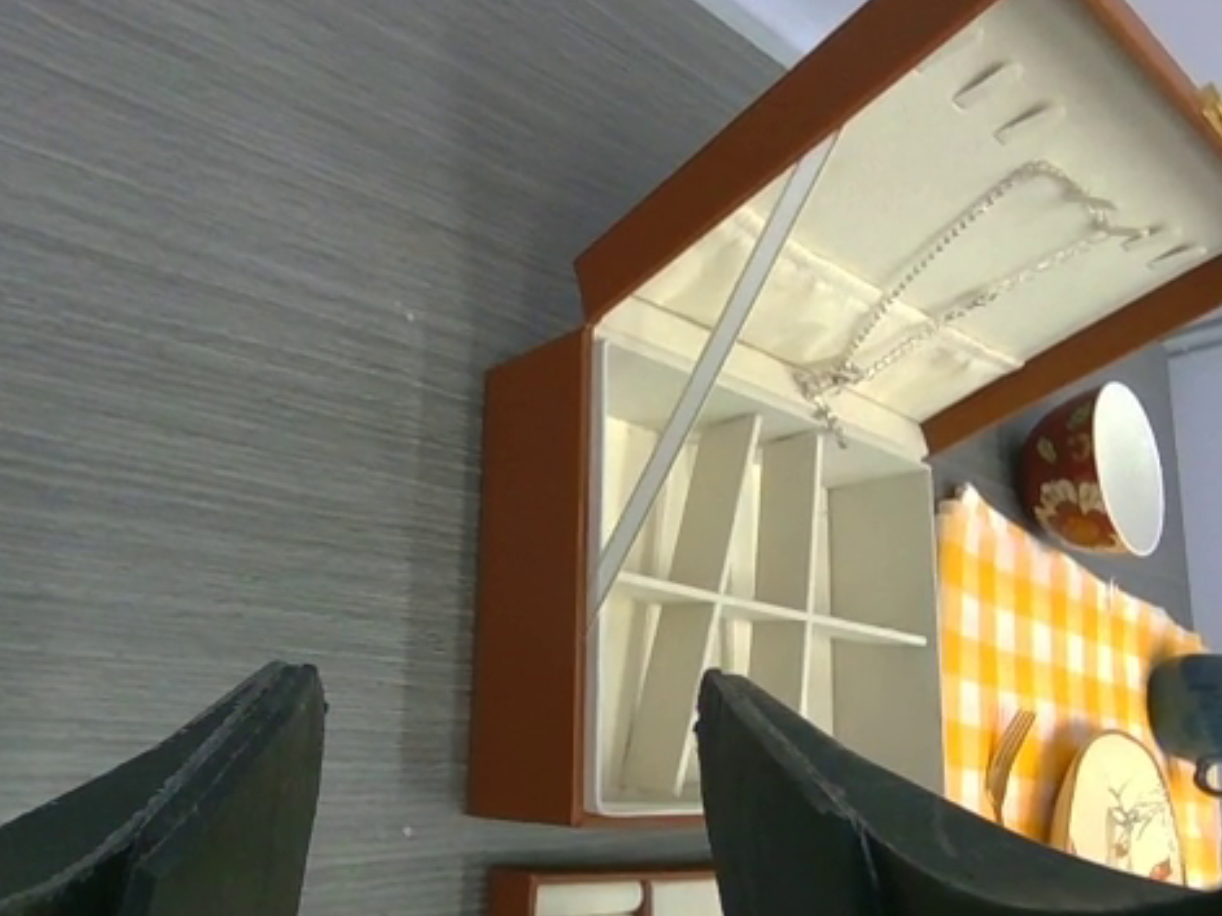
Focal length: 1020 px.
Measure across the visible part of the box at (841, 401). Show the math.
Physical span ≈ 28.7 cm
Edges: (545, 822), (1122, 3)
Apparent span = √((1122 - 545)² + (822 - 3)²) = 1002 px
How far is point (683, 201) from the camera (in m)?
0.33
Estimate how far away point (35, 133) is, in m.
0.30
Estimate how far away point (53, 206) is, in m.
0.30
